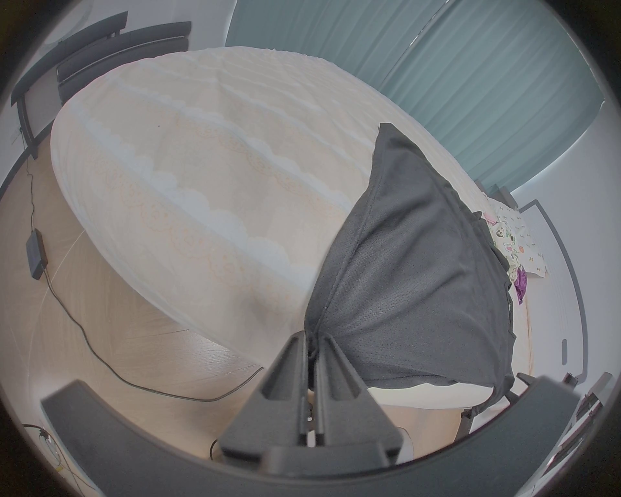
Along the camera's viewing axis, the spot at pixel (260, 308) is 0.085 metres out.
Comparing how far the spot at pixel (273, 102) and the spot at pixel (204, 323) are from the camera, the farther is the spot at pixel (273, 102).
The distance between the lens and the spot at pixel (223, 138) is 0.113 metres.
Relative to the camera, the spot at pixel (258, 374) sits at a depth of 0.381 metres.
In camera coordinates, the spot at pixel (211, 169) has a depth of 0.099 metres.
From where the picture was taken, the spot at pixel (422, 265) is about 0.143 metres away.
